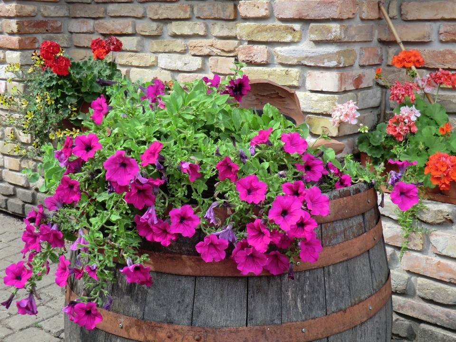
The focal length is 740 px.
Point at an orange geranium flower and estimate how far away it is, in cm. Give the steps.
Pixel: (408, 59)
Edges: (392, 61), (422, 58)
Span in the image = sqrt((422 - 392)^2 + (61 - 58)^2) = 30 px
Physical span ≈ 9.9 cm
Distance from the camera = focal length * physical span / span in the image = 740 * 9.9 / 30 = 244.2 cm
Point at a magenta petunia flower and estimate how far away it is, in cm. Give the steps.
Pixel: (286, 211)
Edges: (276, 223), (296, 198)
Span in the image = sqrt((296 - 276)^2 + (223 - 198)^2) = 32 px
Physical span ≈ 7.0 cm
Distance from the camera = focal length * physical span / span in the image = 740 * 7.0 / 32 = 161.9 cm
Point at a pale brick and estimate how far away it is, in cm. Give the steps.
Pixel: (316, 57)
Edges: (274, 55), (356, 59)
Span in the image = sqrt((356 - 274)^2 + (59 - 55)^2) = 82 px
Physical span ≈ 27.2 cm
Distance from the camera = focal length * physical span / span in the image = 740 * 27.2 / 82 = 245.5 cm
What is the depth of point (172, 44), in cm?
294.7
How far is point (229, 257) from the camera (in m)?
1.633
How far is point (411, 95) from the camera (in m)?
2.405
